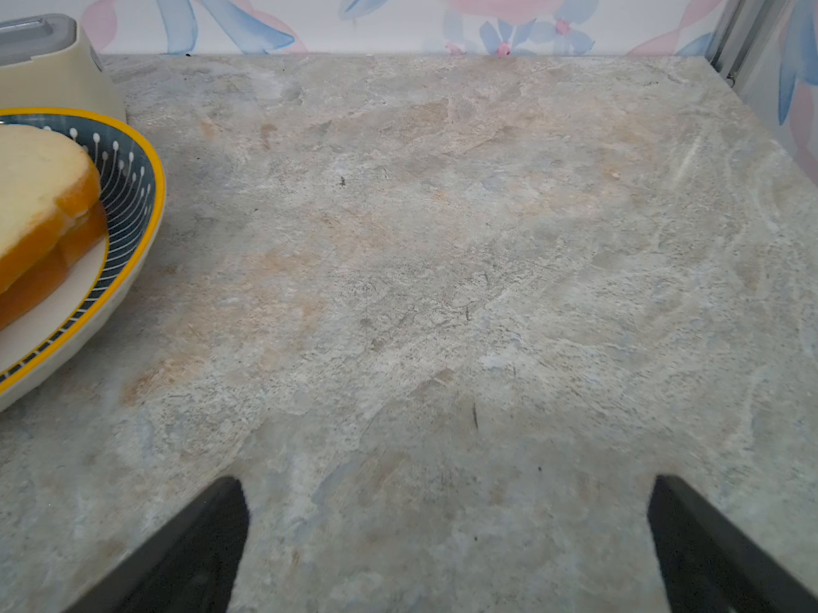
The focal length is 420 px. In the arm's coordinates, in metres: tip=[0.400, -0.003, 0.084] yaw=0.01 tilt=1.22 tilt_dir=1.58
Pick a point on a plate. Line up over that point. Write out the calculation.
Plate: at (5, 385)
Going straight down, the gripper lands at: (452, 567)
Error right in the image ≈ -0.156 m
Error up in the image ≈ 0.040 m
Image right, in the arm's axes = (cos(yaw), sin(yaw)) = (cos(0.01), sin(0.01)) = (1.000, 0.010)
Image up, in the arm's axes = (-sin(yaw), cos(yaw)) = (-0.010, 1.000)
Move = error right · image right + error up · image up = -0.156 · (1.000, 0.010) + 0.040 · (-0.010, 1.000) = (-0.156, 0.038) m
Target = tip + move = (0.400, -0.003) + (-0.156, 0.038) = (0.244, 0.035) m
Length of the move = √((-0.156)² + 0.038²) = 0.161 m
Already lined up (within 0.02 m)? 0.161 ≥ 0.02, so no
